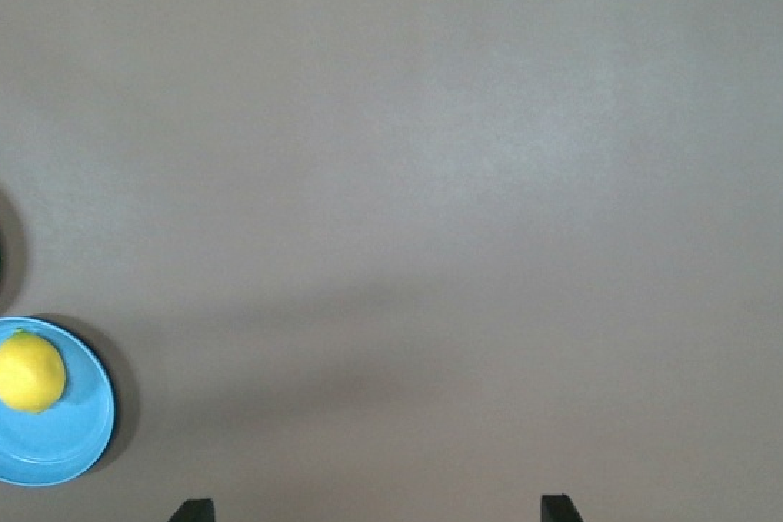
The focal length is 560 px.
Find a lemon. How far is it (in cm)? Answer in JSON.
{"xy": [27, 369], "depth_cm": 57.9}
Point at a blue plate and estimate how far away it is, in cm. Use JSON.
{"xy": [56, 445], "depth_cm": 64.2}
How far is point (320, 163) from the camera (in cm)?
58.5
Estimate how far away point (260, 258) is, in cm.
60.4
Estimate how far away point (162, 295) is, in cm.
61.4
